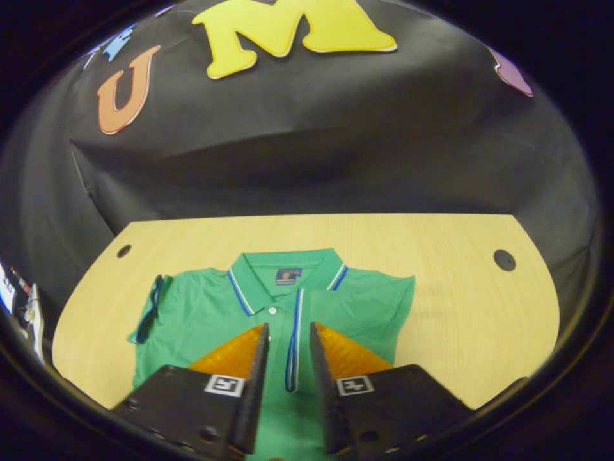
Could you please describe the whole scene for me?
A green polo shirt with blue and white trim lies on a light wooden table, with a gripper's two dark fingers reaching over it from the bottom of the view. Behind the table is a dark covering decorated with large colourful letters, including an orange U and a yellow M.
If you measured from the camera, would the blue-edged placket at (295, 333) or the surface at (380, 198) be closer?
the blue-edged placket at (295, 333)
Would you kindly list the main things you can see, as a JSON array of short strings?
["green polo shirt", "light wooden table", "gripper fingers with black-and-white markers", "dark backdrop", "colourful cut-out letters"]
